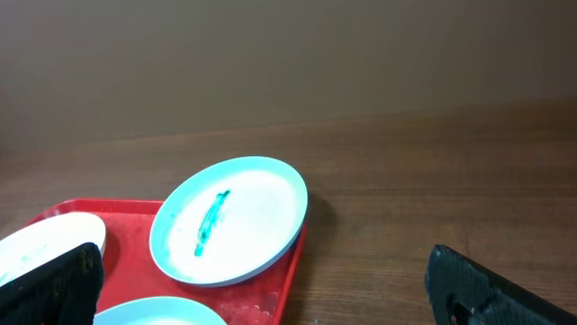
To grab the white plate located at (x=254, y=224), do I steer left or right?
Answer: left
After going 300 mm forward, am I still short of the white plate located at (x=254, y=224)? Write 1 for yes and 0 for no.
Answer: 0
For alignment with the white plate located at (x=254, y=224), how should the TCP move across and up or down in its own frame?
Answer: left: 13 mm, then down: 173 mm
